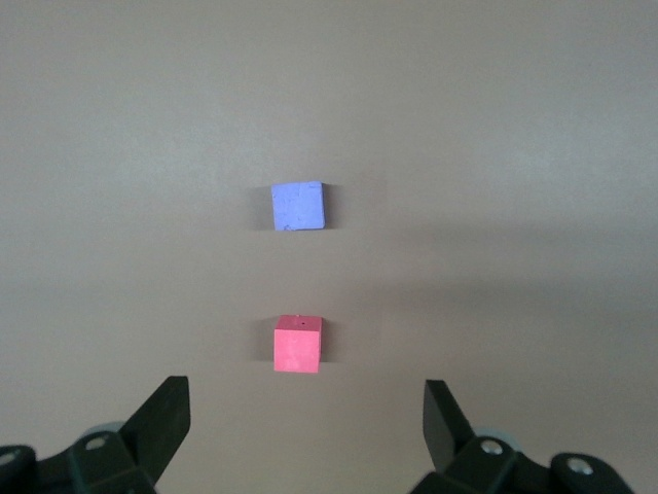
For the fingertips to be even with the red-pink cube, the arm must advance 14.1 in.
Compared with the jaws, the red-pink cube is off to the left.
